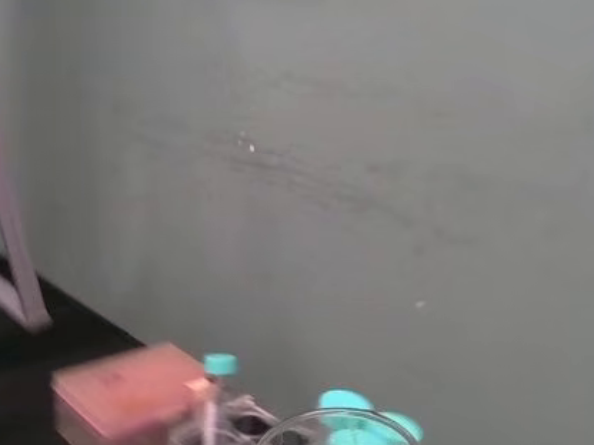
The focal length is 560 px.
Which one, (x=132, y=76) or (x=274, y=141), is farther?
(x=132, y=76)

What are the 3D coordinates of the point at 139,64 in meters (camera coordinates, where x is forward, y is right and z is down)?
(1.032, -0.283, -0.282)

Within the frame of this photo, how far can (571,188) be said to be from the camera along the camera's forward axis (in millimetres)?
592

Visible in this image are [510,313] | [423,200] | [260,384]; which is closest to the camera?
[510,313]

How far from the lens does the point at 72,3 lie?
1144 mm

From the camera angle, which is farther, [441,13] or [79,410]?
[441,13]

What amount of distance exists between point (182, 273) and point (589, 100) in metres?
0.711

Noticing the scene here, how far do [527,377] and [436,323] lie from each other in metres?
0.125

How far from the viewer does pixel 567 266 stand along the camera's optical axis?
0.602 metres

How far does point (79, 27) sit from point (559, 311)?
1016mm

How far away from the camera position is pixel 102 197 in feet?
3.841

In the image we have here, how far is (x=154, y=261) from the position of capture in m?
1.080

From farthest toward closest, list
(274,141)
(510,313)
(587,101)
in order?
(274,141) > (510,313) > (587,101)

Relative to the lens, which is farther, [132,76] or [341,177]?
[132,76]

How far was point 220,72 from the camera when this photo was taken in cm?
89.9

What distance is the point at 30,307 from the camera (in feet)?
2.057

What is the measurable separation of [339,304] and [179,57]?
0.493 m

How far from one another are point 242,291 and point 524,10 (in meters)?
0.572

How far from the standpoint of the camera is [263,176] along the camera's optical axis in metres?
0.866

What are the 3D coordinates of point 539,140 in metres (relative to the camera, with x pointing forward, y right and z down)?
(0.608, 0.258, -0.087)

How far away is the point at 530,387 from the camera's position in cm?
63.9

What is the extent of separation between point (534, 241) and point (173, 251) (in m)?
0.645

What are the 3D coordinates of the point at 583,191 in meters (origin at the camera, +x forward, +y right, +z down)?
(0.585, 0.296, -0.031)
